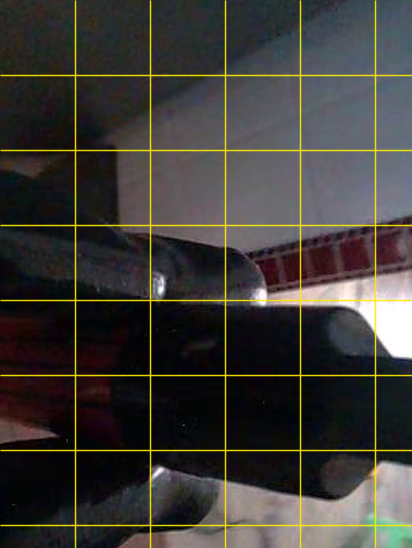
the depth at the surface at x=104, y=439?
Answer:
0.075 m.
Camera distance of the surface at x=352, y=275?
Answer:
0.762 m.
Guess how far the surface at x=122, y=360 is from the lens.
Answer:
0.072 m.
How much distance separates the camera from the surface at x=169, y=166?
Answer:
0.935 m.
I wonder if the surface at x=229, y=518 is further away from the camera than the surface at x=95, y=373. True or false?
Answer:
True.
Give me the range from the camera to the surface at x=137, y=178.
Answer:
0.977 m.
